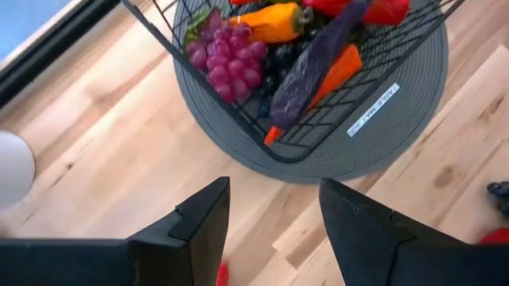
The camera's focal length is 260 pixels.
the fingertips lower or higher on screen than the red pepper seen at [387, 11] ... lower
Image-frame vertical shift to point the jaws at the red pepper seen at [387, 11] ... up
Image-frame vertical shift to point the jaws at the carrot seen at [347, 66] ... up
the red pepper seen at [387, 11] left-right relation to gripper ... right
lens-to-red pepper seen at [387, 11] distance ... 28.9 cm
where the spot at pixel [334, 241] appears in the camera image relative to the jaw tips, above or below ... below
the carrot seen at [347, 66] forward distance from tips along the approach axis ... 19.0 cm
